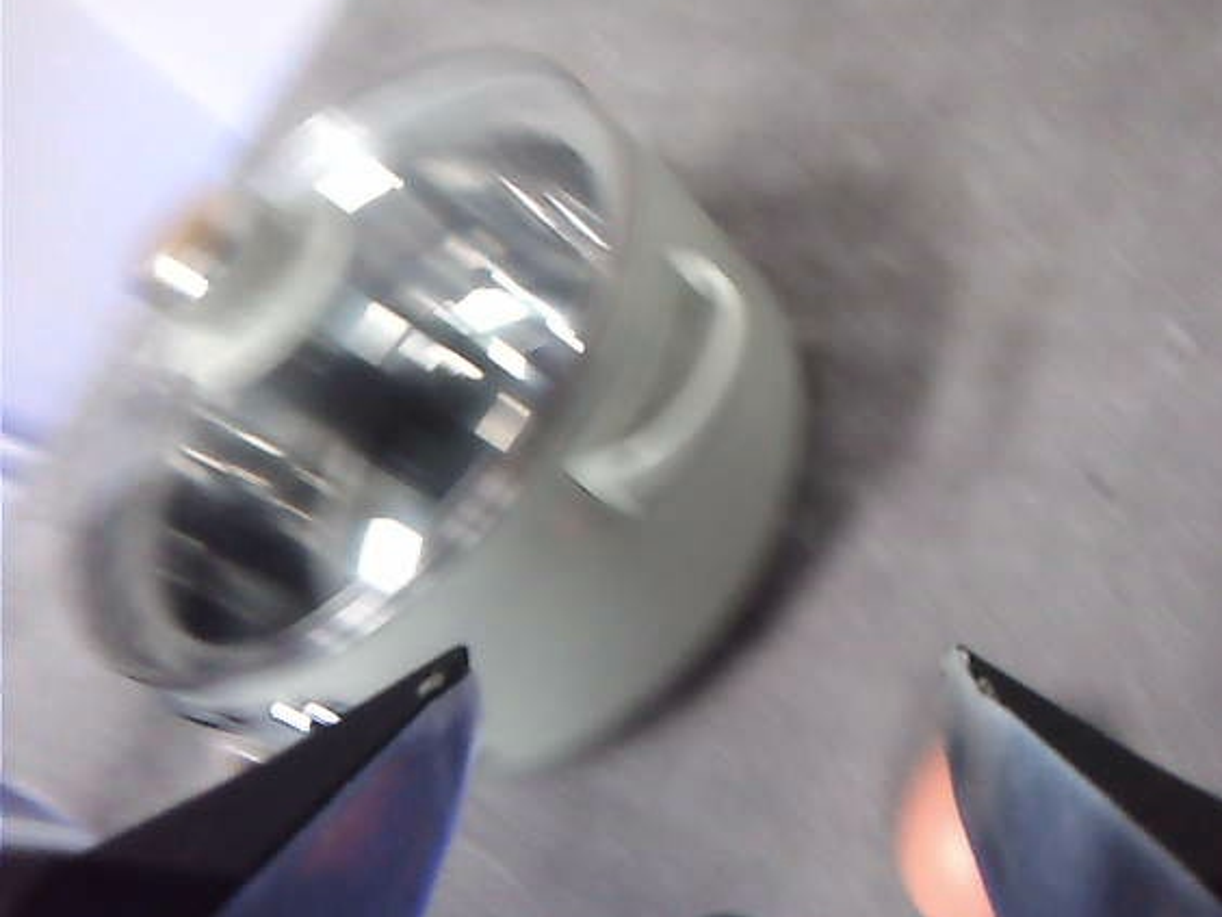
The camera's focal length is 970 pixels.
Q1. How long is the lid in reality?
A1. My estimate is 24.1 cm.

